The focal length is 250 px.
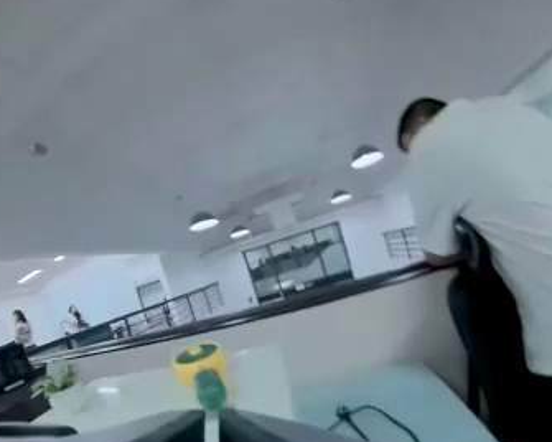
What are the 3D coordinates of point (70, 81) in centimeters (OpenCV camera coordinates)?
(-192.9, -156.6, 194.4)

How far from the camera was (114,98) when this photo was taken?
243.1 cm

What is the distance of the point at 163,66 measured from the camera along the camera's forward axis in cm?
245.3

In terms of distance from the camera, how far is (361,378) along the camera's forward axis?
2.135 ft

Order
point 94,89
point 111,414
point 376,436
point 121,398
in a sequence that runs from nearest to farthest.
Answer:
point 111,414, point 121,398, point 376,436, point 94,89

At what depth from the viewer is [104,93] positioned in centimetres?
231.1

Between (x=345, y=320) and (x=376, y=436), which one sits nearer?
(x=376, y=436)

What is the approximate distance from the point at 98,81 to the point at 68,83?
1.009 ft

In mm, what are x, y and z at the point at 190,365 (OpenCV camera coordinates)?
(-111, 193, 282)

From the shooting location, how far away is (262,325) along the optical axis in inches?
30.27

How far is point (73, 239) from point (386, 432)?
3.96 m

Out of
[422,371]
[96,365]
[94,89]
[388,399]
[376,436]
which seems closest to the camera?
[376,436]

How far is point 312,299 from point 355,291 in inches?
5.45

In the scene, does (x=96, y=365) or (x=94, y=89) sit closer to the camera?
(x=96, y=365)

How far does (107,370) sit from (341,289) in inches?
39.74

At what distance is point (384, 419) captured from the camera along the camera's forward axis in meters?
0.45

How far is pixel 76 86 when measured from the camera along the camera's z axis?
2036mm

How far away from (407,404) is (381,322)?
11.21 inches

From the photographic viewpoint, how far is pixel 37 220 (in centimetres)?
224.2

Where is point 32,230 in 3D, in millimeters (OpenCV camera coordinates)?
(-2918, -75, 2173)

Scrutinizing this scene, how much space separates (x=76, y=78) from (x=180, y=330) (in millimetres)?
2756

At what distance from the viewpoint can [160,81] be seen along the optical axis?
259.0 centimetres

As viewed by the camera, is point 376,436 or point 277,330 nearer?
point 376,436
